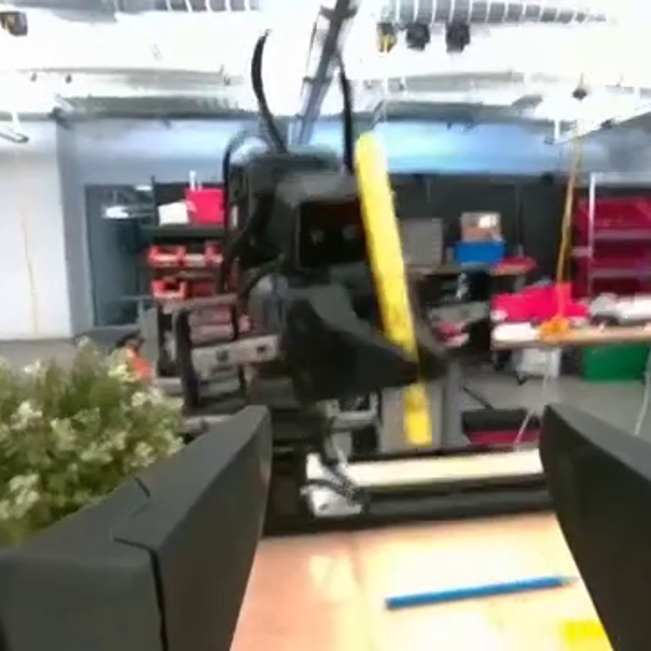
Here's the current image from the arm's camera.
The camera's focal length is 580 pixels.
How far are the gripper fingertips from the yellow stick in inches? Tell me briefly.
Distance from the fingertips to the yellow stick: 6.5 inches.
